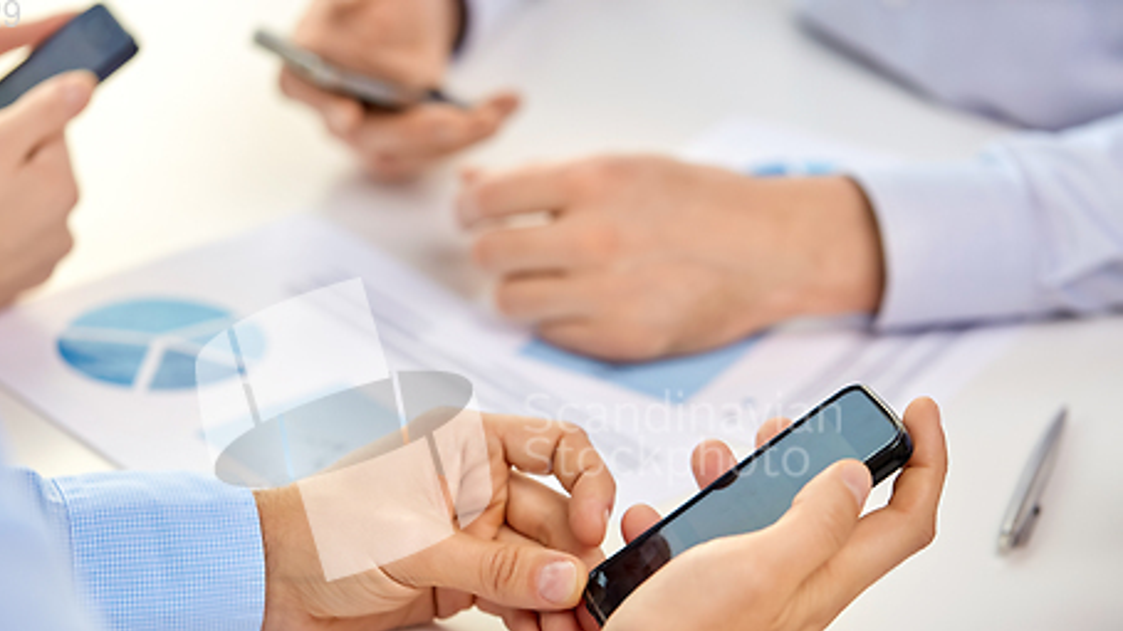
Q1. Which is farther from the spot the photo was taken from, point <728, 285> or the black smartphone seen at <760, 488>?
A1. point <728, 285>

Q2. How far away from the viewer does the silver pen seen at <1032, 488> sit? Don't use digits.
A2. sixty-one centimetres

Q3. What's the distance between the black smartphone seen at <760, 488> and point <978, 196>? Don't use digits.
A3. twenty-seven centimetres

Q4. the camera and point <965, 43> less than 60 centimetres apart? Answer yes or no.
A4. no

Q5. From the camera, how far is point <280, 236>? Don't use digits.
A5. eighty centimetres

